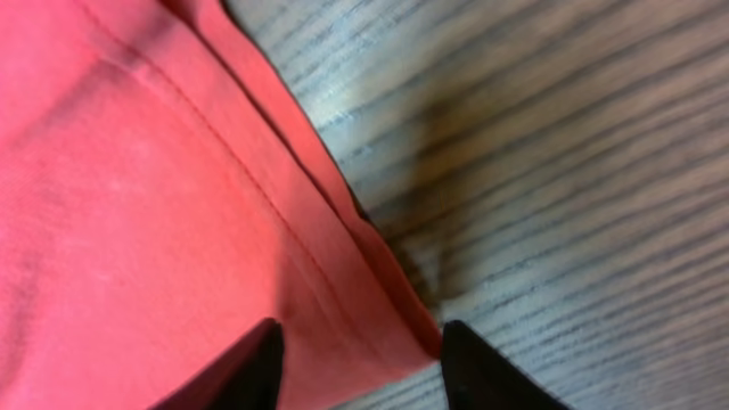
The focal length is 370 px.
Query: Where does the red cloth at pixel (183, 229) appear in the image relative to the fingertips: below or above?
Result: above
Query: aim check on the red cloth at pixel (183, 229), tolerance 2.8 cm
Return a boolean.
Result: false
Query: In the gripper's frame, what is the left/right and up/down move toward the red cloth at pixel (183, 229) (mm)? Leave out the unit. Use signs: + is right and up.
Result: (-51, 20)
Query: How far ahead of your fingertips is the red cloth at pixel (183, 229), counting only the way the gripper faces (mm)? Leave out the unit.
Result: 22
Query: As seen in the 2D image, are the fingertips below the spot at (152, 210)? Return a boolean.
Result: true
